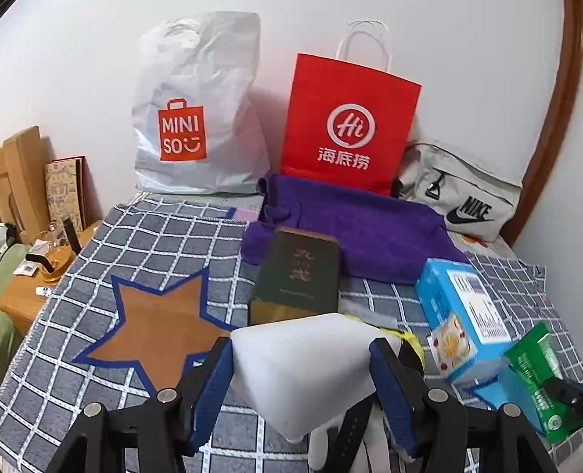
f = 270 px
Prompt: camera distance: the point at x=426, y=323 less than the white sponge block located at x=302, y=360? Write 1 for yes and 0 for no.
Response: 0

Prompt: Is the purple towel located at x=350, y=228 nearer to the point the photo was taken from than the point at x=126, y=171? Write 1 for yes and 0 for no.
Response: 1

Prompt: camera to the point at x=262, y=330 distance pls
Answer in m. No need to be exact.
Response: The point at x=262, y=330 sits about 0.11 m away.

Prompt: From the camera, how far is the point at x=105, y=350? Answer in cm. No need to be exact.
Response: That's 21 cm.

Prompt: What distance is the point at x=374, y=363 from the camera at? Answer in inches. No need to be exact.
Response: The depth is 4 in.

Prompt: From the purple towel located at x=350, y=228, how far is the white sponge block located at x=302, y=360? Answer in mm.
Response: The distance is about 371 mm.

